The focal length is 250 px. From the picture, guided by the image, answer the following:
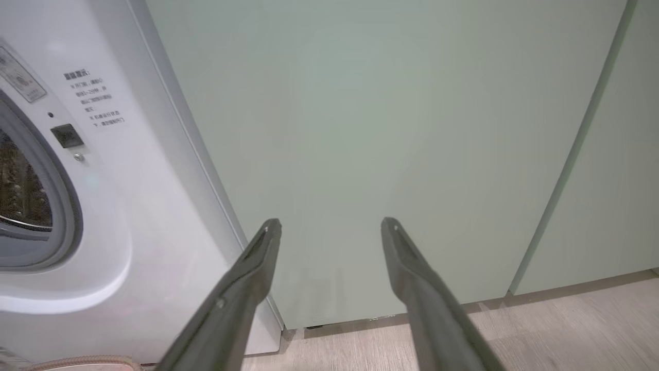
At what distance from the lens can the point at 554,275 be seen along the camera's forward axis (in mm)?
446

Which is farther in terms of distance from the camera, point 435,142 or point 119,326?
point 119,326

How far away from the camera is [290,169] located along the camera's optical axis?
280mm

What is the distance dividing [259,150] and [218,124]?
0.045 meters

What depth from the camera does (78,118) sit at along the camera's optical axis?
0.216 meters

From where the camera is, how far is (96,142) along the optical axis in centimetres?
23.0

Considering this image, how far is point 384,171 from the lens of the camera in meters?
0.292

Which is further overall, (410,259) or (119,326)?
(119,326)

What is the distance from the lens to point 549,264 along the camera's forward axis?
425 millimetres

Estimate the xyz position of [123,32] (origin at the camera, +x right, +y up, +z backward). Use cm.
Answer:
(-16.6, 14.0, -19.3)

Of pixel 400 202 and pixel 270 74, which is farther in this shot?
pixel 400 202

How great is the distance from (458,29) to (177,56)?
0.244 metres

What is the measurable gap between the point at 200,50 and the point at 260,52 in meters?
0.051

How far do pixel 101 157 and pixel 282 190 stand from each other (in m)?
0.180

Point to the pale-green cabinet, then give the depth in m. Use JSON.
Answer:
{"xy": [386, 129], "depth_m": 0.264}

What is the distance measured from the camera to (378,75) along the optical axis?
0.233 metres

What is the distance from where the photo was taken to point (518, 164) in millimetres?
303

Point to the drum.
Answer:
(20, 196)

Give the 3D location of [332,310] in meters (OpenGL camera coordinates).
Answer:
(0.004, -0.183, -0.446)
